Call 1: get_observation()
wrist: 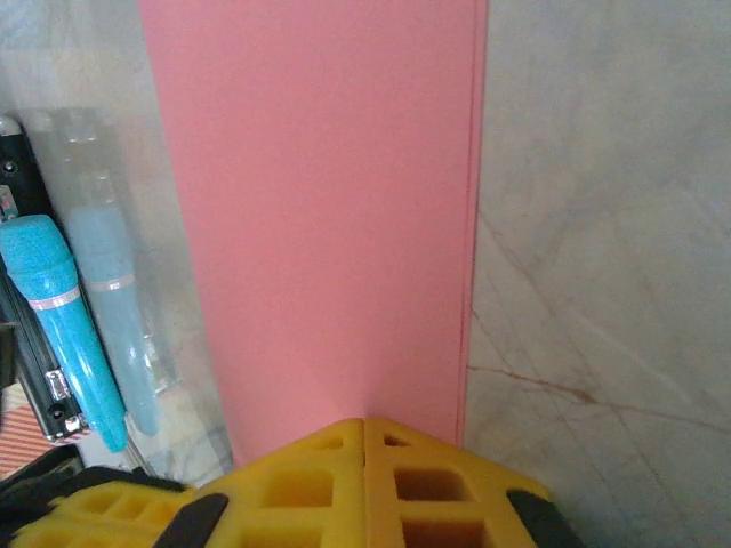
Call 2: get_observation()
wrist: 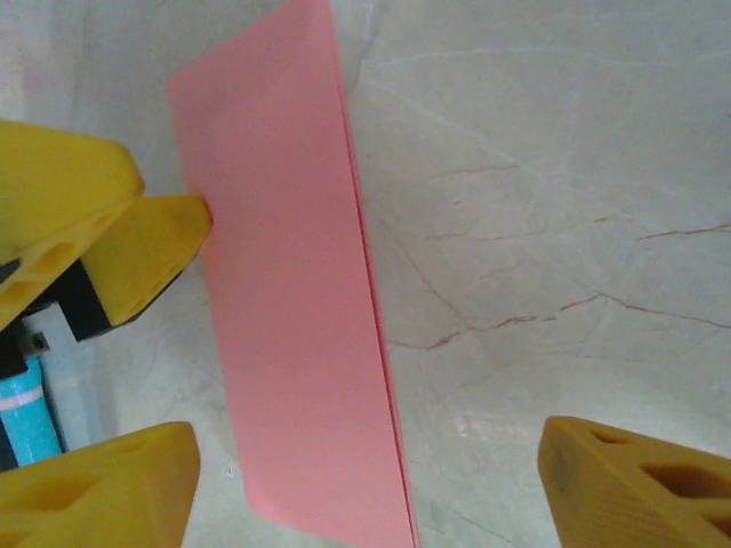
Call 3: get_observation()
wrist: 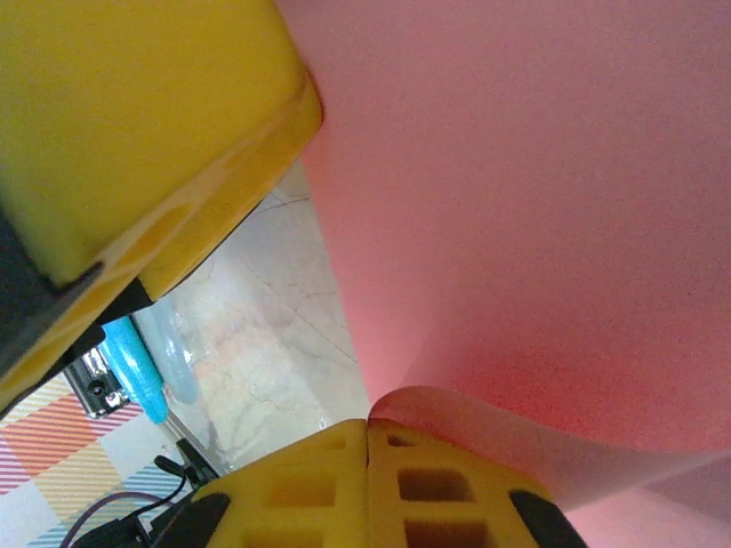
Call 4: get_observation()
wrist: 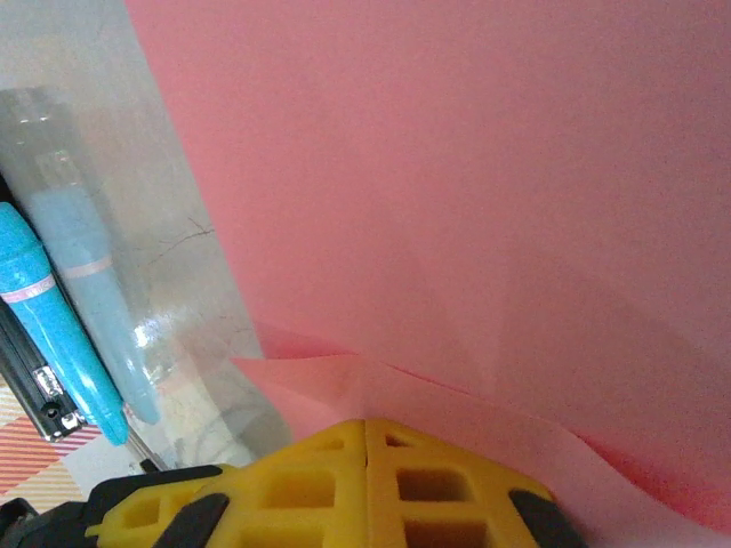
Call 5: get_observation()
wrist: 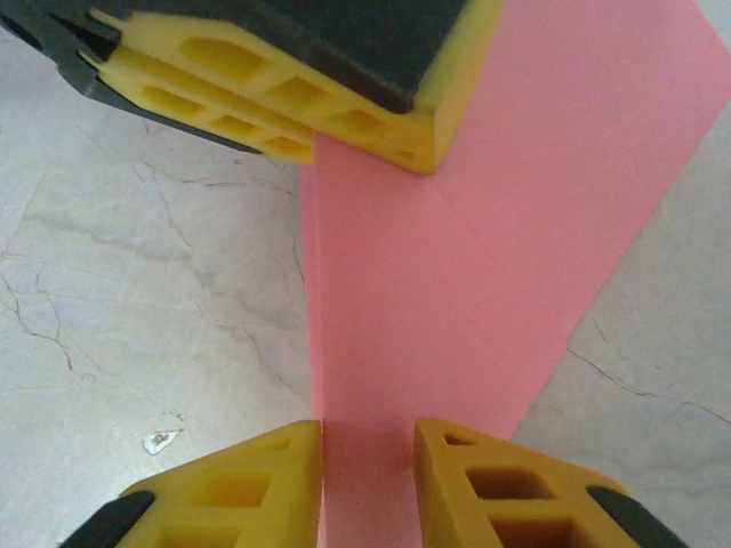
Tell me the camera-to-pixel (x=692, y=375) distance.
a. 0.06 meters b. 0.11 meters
b

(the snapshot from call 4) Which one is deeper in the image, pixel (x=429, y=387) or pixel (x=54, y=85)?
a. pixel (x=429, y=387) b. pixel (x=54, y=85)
b

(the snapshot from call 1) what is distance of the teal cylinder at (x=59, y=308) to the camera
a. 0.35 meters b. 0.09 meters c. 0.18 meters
a

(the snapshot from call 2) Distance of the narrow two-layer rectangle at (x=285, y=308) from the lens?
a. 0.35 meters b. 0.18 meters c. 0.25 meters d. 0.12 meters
b

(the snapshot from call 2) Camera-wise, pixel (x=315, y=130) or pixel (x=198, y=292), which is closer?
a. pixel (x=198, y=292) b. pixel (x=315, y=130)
b

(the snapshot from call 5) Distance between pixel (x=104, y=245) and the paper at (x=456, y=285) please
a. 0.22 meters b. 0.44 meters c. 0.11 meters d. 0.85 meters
c

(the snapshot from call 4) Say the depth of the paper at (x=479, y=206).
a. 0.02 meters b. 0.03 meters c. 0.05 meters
c

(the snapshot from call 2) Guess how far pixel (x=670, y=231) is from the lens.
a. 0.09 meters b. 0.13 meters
a

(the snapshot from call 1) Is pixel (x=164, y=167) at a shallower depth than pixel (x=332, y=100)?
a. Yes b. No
b

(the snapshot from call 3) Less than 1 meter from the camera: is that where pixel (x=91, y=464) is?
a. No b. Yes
b

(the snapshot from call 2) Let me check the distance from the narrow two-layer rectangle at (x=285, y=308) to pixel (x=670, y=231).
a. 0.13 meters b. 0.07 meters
a

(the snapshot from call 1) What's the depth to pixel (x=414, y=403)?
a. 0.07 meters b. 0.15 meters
a

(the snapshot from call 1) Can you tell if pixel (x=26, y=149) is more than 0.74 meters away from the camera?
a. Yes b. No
b

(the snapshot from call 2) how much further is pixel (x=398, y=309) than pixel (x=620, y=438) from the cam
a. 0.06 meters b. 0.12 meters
a

